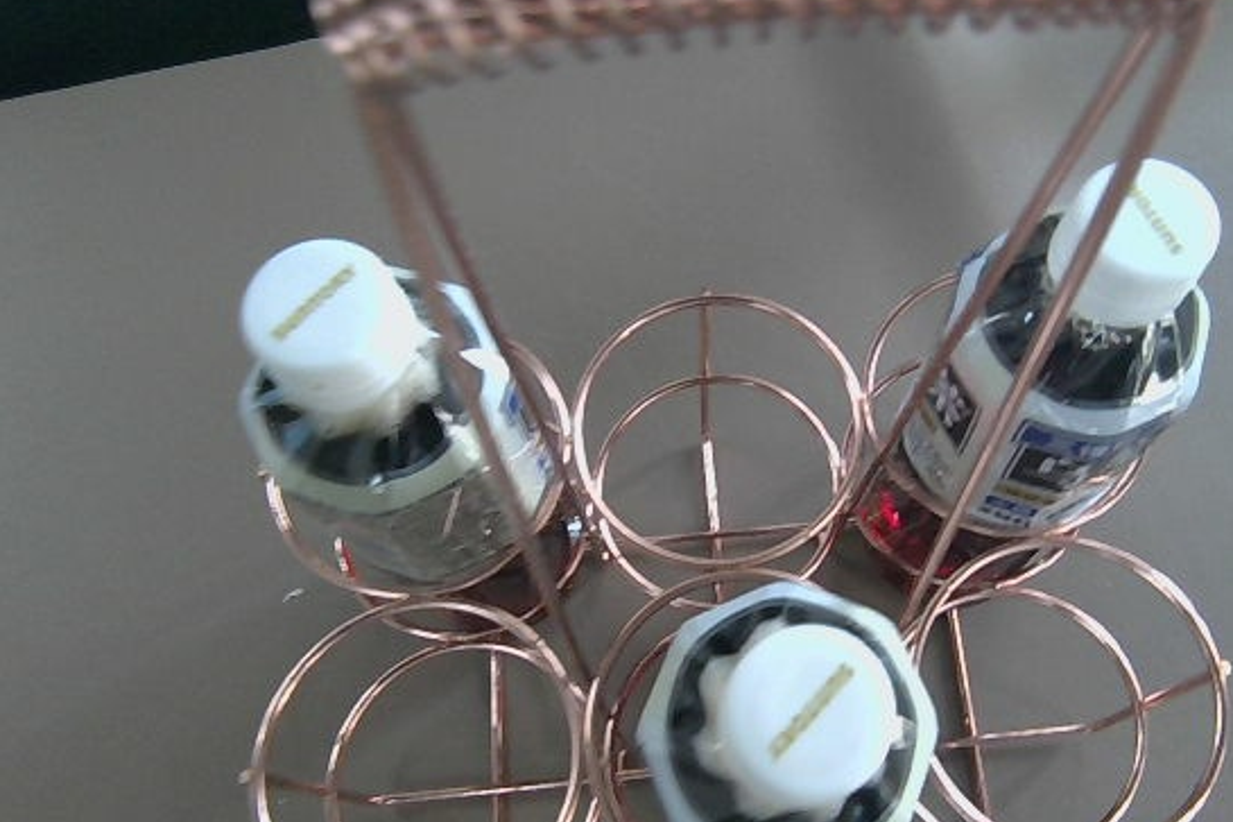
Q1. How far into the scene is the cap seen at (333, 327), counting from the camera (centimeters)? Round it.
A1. About 24 cm from the camera.

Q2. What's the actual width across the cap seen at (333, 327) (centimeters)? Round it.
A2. My estimate is 4 cm.

